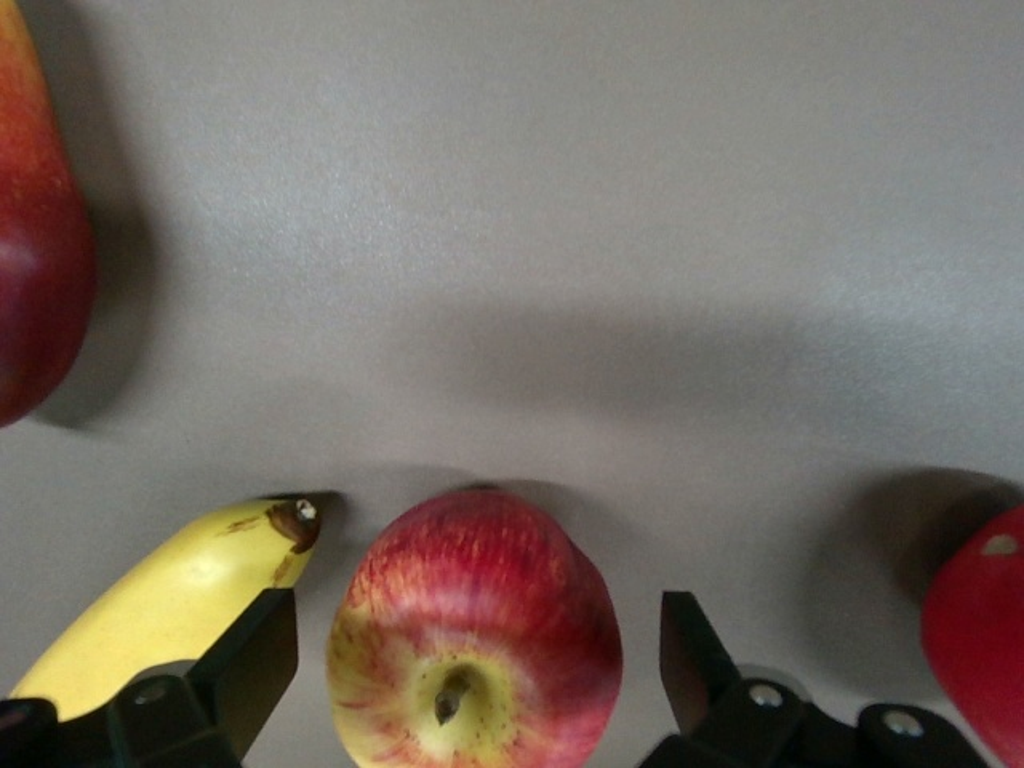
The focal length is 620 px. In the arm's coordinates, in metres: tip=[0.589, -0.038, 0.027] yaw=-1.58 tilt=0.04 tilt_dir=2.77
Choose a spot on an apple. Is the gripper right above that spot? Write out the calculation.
Apple: at (474, 647)
Spot straight below the gripper: (478, 625)
Offset right in the image ≈ 0.002 m
Offset up in the image ≈ 0.011 m (measured in the arm's xy plane; from this camera angle, the point appears below the landing spot)
Image right, in the arm's axes = (cos(yaw), sin(yaw)) = (cos(-1.58), sin(-1.58)) = (-0.009, -1.000)
Image up, in the arm's axes = (-sin(yaw), cos(yaw)) = (1.000, -0.009)
Move = offset right × image right + offset up × image up = 0.002 × (-0.009, -1.000) + 0.011 × (1.000, -0.009) = (0.011, -0.002) m
Target = tip + move = (0.589, -0.038) + (0.011, -0.002) = (0.600, -0.040) m
Distance to move = √(0.011² + (-0.002)²) = 0.011 m
Lined up (within 0.02 m)? 0.011 < 0.02, so yes
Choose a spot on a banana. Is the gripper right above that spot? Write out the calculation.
Banana: at (165, 612)
Spot straight below the gripper: (478, 625)
Offset right in the image ≈ -0.084 m
Offset up in the image ≈ 0.004 m
Image right, in the arm's axes = (cos(yaw), sin(yaw)) = (cos(-1.58), sin(-1.58)) = (-0.009, -1.000)
Image up, in the arm's axes = (-sin(yaw), cos(yaw)) = (1.000, -0.009)
Move = offset right × image right + offset up × image up = -0.084 × (-0.009, -1.000) + 0.004 × (1.000, -0.009) = (0.005, 0.084) m
Target = tip + move = (0.589, -0.038) + (0.005, 0.084) = (0.594, 0.046) m
Distance to move = √(0.005² + 0.084²) = 0.084 m
Lined up (within 0.02 m)? 0.084 ≥ 0.02, so no
